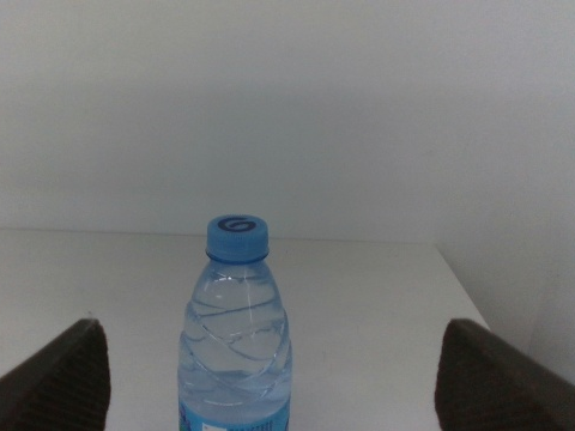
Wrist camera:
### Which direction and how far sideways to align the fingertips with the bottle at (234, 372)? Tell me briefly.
Best guess: 13 mm left.

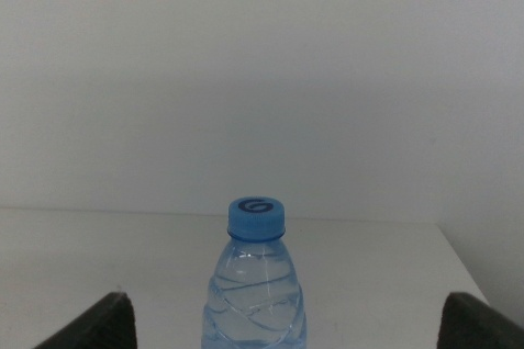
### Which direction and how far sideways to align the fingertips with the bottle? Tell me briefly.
Best guess: 12 mm left.

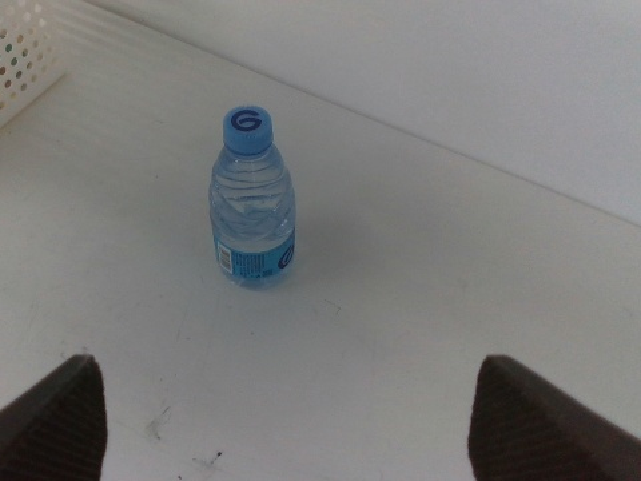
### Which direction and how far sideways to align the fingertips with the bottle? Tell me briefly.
Best guess: 11 mm left.

